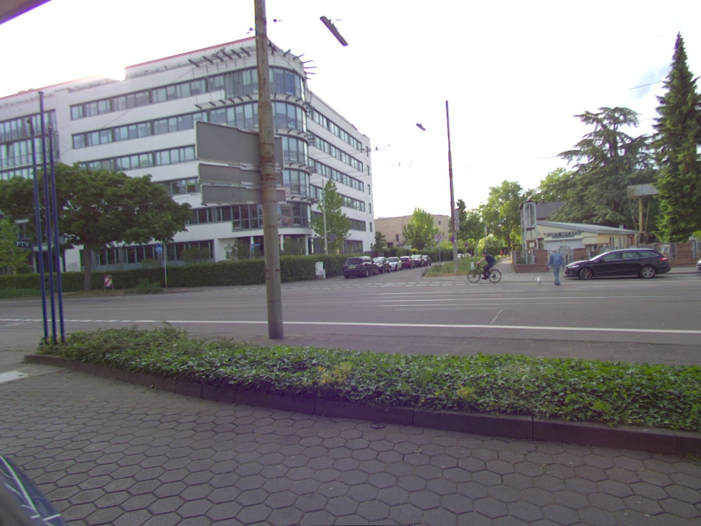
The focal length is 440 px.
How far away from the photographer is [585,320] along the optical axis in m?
10.1

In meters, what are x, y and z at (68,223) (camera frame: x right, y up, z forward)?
(-19.69, 2.69, 31.13)

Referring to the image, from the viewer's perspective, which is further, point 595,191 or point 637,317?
point 595,191

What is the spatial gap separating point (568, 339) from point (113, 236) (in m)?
31.1

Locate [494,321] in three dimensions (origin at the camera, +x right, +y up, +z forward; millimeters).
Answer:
(3574, -1405, 10764)

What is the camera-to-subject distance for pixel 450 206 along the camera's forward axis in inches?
1195

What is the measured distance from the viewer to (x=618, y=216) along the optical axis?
61.3 metres

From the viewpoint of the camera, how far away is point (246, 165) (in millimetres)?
9265

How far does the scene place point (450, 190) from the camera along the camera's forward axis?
30285 millimetres

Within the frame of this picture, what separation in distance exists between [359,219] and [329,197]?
1015 inches

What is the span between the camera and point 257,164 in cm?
946

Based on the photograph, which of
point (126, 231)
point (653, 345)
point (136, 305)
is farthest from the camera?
point (126, 231)

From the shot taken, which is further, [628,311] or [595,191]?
[595,191]

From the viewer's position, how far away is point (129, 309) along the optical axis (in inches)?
796

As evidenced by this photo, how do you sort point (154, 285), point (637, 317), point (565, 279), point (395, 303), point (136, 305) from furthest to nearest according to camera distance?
point (154, 285)
point (565, 279)
point (136, 305)
point (395, 303)
point (637, 317)

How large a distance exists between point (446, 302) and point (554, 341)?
24.4ft

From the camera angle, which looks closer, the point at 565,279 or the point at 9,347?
the point at 9,347

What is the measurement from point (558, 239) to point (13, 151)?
199ft

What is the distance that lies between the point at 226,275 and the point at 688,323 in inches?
1141

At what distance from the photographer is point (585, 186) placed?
7349 centimetres

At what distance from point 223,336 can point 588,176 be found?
74.2m

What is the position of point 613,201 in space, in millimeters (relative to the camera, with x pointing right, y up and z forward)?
(44671, 10150, 73050)

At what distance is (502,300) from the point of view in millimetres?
14646
